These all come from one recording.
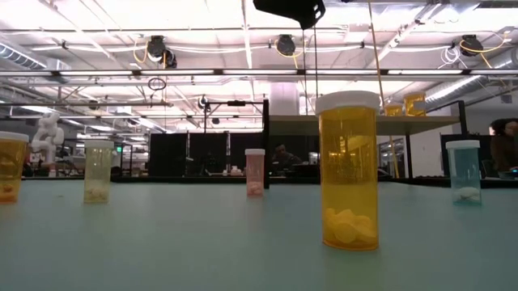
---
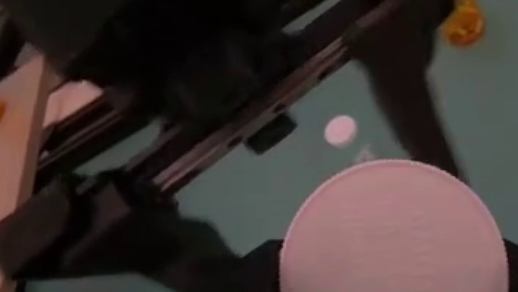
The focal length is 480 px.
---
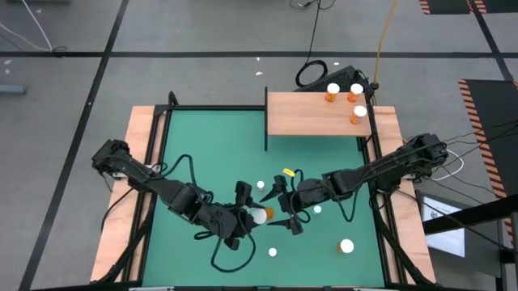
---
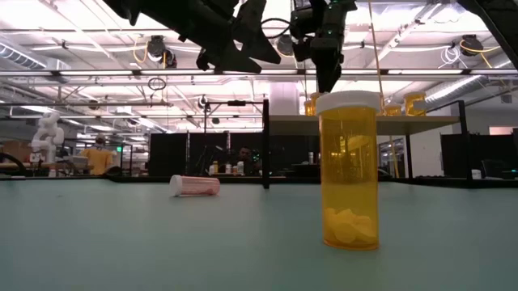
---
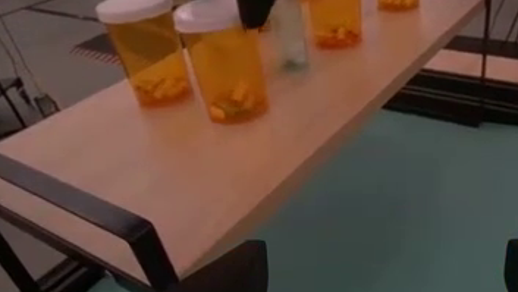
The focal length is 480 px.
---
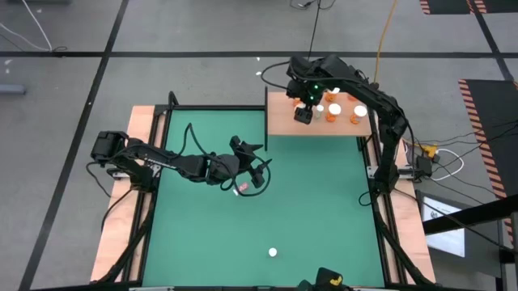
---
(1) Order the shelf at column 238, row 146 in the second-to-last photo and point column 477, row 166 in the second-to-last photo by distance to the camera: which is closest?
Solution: Of the two, the shelf at column 238, row 146 in the second-to-last photo and point column 477, row 166 in the second-to-last photo, the one nearest the camera is the shelf at column 238, row 146 in the second-to-last photo.
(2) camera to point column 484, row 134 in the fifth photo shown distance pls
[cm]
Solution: The camera is separated from point column 484, row 134 in the fifth photo shown by 48.8 centimetres.
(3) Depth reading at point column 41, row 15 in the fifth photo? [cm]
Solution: From where the picture was taken, point column 41, row 15 in the fifth photo is about 457.9 centimetres away.
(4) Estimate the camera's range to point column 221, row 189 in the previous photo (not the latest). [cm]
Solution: The distance between the lens and point column 221, row 189 in the previous photo (not the latest) is 24.3 centimetres.
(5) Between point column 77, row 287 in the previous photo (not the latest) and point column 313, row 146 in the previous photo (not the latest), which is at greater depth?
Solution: When point column 77, row 287 in the previous photo (not the latest) and point column 313, row 146 in the previous photo (not the latest) are compared by camera distance, the farther is point column 77, row 287 in the previous photo (not the latest).
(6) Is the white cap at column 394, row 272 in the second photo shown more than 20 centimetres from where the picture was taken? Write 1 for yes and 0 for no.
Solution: 0
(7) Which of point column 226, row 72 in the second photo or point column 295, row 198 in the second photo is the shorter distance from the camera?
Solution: In the depth comparison of point column 226, row 72 in the second photo and point column 295, row 198 in the second photo, the closer one is point column 226, row 72 in the second photo.
